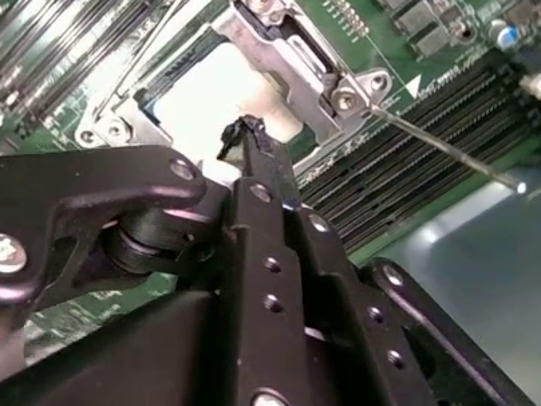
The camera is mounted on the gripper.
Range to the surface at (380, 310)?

I'd estimate 0.102 m.

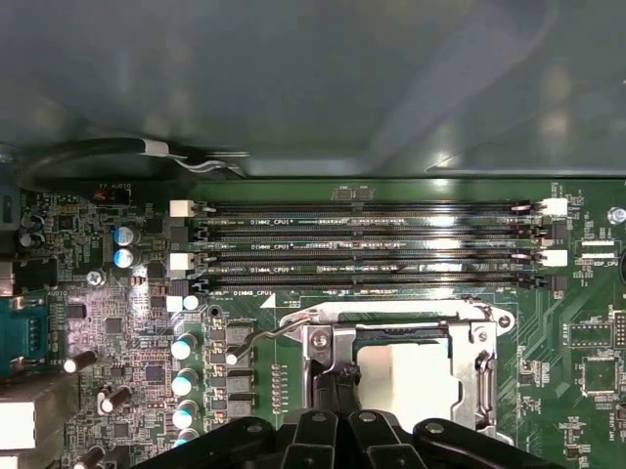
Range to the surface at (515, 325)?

I'd estimate 0.173 m.

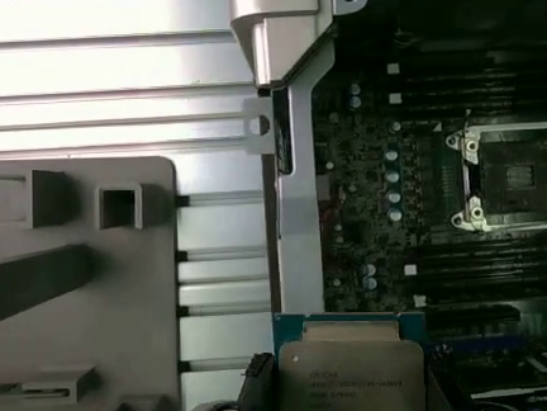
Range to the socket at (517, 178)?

I'd estimate 0.337 m.

